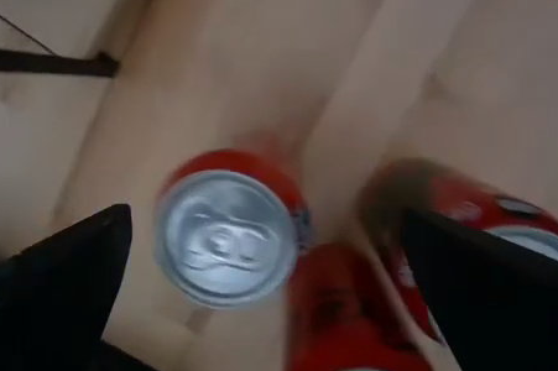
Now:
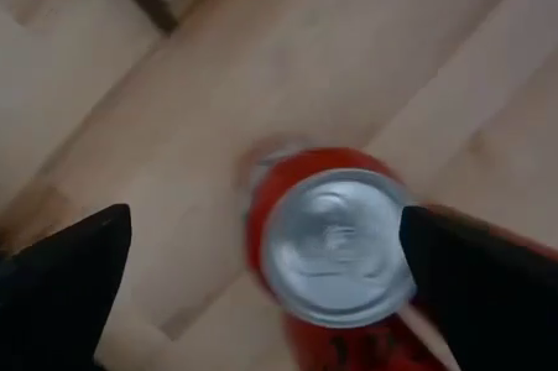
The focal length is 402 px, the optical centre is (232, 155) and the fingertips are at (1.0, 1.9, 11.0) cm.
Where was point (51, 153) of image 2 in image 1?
[57, 197]
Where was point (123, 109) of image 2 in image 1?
[99, 147]
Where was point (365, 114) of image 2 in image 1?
[314, 83]
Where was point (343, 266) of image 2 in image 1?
[224, 259]
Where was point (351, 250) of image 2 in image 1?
[231, 241]
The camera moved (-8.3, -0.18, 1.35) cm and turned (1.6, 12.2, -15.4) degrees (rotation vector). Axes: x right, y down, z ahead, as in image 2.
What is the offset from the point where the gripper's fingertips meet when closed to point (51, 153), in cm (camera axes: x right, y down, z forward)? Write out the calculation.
Match in image 1: (57, 197)
Lens distortion: small
With the camera's turn undone = (57, 197) rotated by (-1.6, -12.2, 15.4) degrees = (-64, 148)
Parallax in x = -64 - 51 = -115 px
Pixels from centre = -64 - 232 = -296 px
Depth = (focal length · move right - pixels from centre · move ahead) / parallax = (402 · (-8.3) - (-296) · 1.35) / (-115) = (-3336.6 - (-399.6)) / (-115) = -2937 / (-115) = 25.5 cm
Right of the camera = (x - centre x) · depth / focal length = (51 - 232) · 25.5 / 402 = -11.5 cm
Down from the camera = (y - centre y) · depth / focal length = (153 - 155) · 25.5 / 402 = -0.1 cm
Offset = (right, down, depth) - fingertips = (-11.5, -0.1, 25.5) - (1.0, 1.9, 11.0) = (-12.5, -2.0, 14.5) cm
Between the fingers? no
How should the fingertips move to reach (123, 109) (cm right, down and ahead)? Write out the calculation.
Match in image 1: (99, 147)
Lens distortion: small
With the camera's turn undone = (99, 147) rotated by (-1.6, -12.2, 15.4) degrees = (3, 107)
Parallax in x = 3 - 123 = -120 px
Pixels from centre = 3 - 232 = -229 px
Depth = (focal length · move right - pixels from centre · move ahead) / parallax = (402 · (-8.3) - (-229) · 1.35) / (-120) = (-3336.6 - (-309.15)) / (-120) = -3027.45 / (-120) = 25.2 cm
Right of the camera = (x - centre x) · depth / focal length = (123 - 232) · 25.2 / 402 = -6.8 cm
Down from the camera = (y - centre y) · depth / focal length = (109 - 155) · 25.2 / 402 = -2.9 cm
Offset = (right, down, depth) - fingertips = (-6.8, -2.9, 25.2) - (1.0, 1.9, 11.0) = (-7.8, -4.8, 14.2) cm
Between the fingers? no
